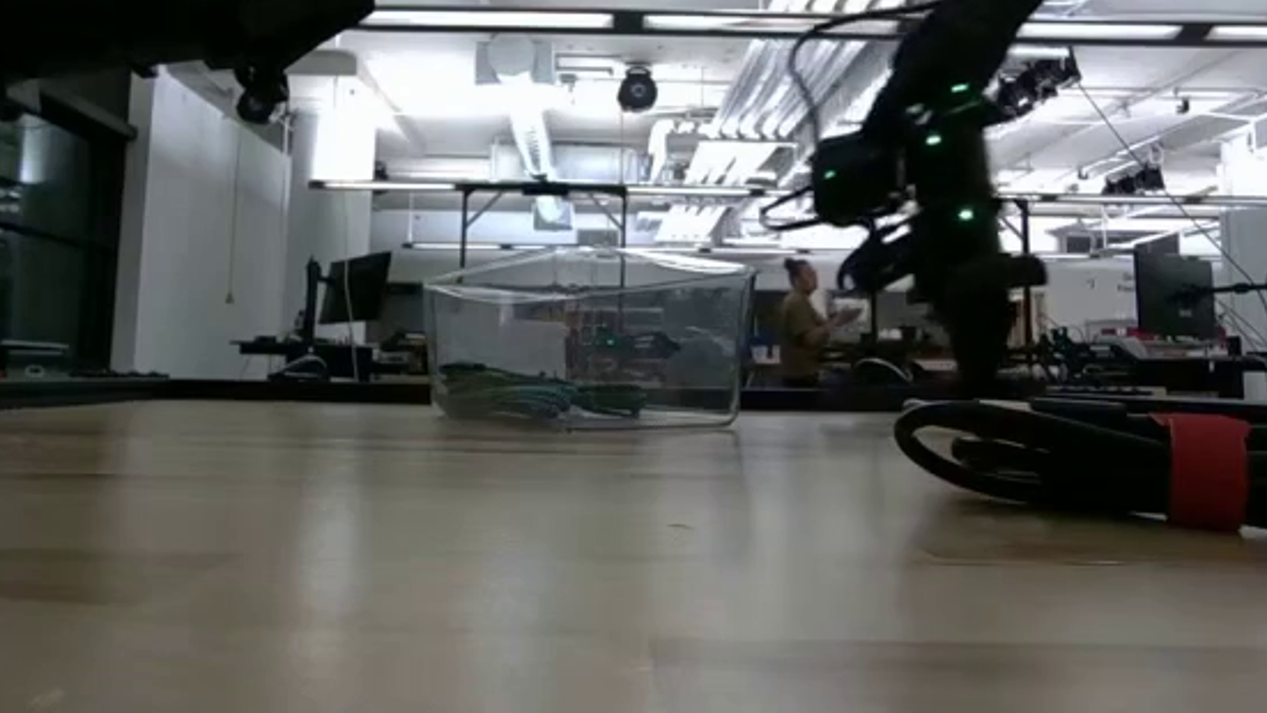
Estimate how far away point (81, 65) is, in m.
0.434
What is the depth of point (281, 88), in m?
0.523
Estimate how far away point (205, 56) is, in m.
0.450
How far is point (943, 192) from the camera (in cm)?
55.7
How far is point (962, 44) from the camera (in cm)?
54.6
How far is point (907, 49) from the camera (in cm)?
57.2
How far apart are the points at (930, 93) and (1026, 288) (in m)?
0.169
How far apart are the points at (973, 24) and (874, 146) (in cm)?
10.8
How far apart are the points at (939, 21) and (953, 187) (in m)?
0.124
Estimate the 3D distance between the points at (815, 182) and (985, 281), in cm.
18.0
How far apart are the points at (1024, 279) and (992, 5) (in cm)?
21.0
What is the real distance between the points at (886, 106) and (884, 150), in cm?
4.0
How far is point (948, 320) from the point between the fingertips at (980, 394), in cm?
6.7
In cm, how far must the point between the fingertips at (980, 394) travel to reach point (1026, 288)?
12.0
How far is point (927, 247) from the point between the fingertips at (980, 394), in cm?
12.1
